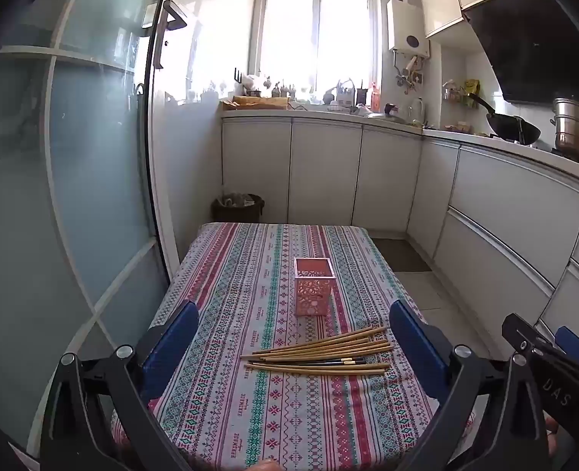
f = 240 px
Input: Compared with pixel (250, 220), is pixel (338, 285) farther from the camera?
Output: No.
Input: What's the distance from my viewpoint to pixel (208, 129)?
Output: About 41.0 inches.
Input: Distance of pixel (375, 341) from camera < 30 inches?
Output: Yes.
